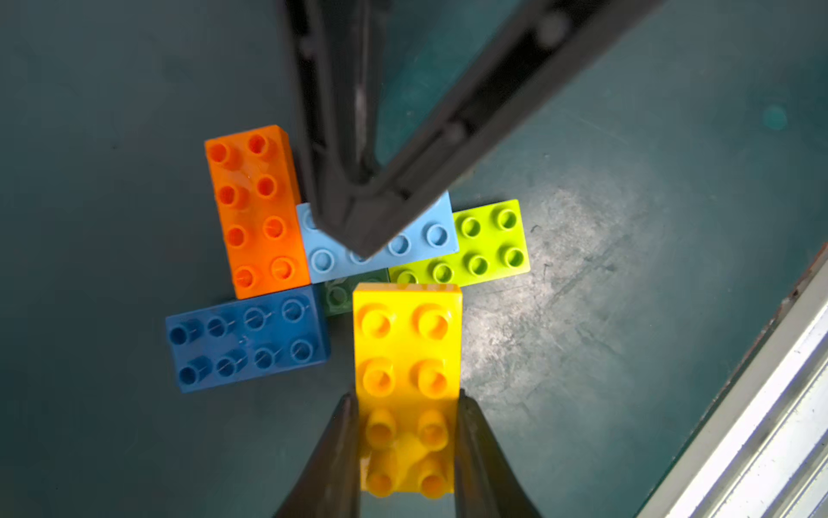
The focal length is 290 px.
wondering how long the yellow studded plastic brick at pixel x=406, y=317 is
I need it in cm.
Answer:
6.0 cm
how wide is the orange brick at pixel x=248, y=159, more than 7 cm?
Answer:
no
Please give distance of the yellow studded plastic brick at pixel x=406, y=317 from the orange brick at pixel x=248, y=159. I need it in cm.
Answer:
8.9 cm
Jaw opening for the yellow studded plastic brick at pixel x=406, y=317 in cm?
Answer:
3.1 cm
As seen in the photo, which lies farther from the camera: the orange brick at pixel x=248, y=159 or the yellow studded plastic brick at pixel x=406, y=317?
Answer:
the orange brick
